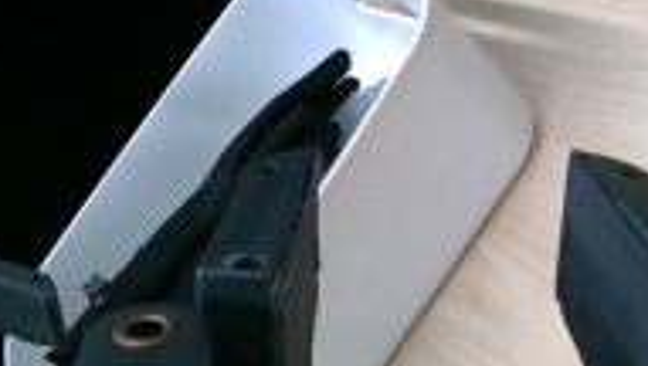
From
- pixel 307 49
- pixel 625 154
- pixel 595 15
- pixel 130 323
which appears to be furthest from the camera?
pixel 307 49

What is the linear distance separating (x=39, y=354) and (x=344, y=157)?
0.820 feet

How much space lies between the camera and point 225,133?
462mm

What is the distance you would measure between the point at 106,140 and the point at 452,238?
0.823 metres

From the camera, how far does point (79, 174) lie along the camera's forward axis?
1057mm

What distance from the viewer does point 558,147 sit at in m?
0.330

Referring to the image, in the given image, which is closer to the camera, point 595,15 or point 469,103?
point 469,103

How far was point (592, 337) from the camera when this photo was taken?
0.294ft

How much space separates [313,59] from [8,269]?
27.1 cm

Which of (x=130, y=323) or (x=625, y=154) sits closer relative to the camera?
(x=130, y=323)

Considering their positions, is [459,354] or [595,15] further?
[595,15]

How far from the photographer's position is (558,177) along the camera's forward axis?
0.322 meters

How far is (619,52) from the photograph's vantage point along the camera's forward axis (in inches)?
13.04

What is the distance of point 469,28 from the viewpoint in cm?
42.4

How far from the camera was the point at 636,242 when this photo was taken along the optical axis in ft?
0.258

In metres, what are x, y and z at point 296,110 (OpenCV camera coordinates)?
(-0.012, -0.034, 0.342)

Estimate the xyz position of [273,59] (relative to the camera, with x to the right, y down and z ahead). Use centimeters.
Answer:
(-3.1, -7.7, 45.8)

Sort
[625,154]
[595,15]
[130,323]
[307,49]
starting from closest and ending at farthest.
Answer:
[130,323] → [625,154] → [595,15] → [307,49]

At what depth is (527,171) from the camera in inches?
13.25

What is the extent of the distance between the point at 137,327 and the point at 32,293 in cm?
17.0

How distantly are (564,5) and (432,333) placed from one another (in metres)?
0.184

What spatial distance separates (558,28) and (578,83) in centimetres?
4.3

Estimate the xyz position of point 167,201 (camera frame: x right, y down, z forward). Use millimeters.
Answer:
(-95, 11, 461)
